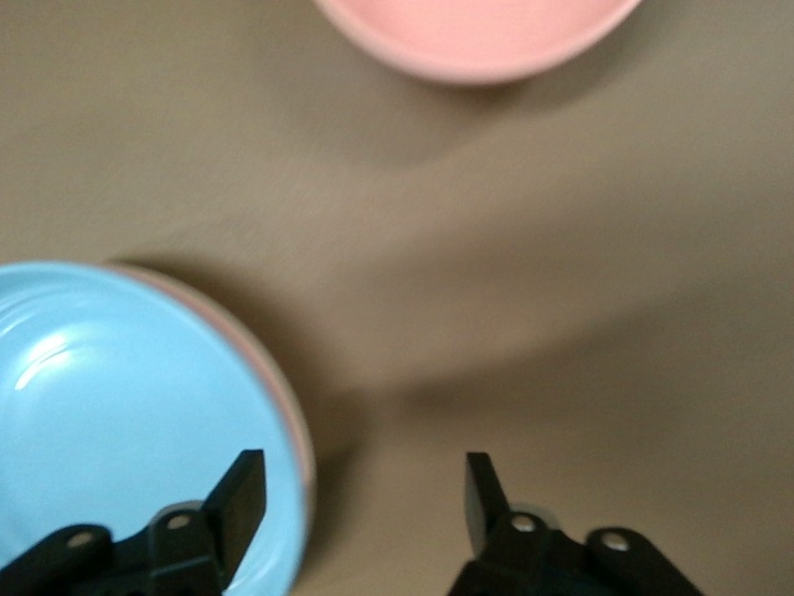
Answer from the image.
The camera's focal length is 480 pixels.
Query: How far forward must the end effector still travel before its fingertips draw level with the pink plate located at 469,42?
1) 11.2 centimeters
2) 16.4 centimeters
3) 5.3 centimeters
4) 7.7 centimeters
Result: 3)
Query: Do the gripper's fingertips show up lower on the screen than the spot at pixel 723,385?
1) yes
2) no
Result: 1)
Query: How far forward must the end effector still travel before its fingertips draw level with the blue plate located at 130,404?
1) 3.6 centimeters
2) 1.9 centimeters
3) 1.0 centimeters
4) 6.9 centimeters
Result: 4)
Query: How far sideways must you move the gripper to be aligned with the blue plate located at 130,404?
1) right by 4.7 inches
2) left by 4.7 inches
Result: 2)
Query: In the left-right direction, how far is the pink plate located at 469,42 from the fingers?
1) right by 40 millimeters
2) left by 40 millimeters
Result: 1)
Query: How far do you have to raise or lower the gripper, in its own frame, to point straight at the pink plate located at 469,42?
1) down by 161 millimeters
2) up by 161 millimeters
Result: 2)
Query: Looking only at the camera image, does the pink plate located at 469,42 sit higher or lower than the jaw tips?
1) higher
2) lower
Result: 1)
